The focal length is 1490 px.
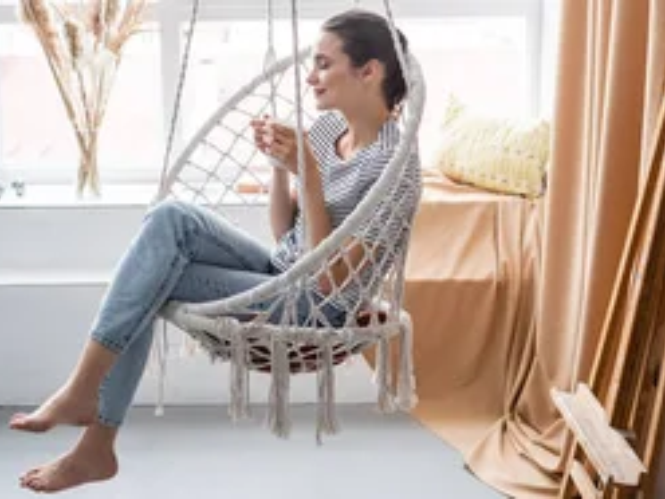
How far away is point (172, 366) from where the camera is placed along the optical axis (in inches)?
164

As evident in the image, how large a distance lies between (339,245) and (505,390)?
5.11 feet

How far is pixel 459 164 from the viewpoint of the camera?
417 centimetres

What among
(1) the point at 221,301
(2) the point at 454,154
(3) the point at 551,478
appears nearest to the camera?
(1) the point at 221,301

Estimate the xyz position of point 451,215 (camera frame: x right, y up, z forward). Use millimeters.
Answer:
(324, 91, 4038)

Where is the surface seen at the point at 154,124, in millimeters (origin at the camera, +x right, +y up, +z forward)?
(-541, 380, 4610)

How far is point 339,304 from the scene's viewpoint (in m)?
2.70

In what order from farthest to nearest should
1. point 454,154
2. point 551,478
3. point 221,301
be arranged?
point 454,154, point 551,478, point 221,301

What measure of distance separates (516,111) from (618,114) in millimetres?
1482

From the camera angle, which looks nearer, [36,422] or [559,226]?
[36,422]

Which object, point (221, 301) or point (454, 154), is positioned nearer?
point (221, 301)

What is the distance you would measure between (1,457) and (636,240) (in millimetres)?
1910

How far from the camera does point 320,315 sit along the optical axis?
2.63 metres

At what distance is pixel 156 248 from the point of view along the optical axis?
8.65 ft

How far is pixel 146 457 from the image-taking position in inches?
150

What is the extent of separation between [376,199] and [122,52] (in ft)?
6.59

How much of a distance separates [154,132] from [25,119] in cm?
39

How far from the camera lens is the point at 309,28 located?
4.51 meters

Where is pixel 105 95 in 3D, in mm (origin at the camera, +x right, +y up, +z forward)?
(-647, 443, 4348)

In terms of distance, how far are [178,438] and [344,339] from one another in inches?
56.3

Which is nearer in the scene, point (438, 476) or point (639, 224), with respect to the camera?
point (639, 224)

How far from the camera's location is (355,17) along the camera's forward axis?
279 centimetres

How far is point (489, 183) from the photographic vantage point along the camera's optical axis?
410 cm
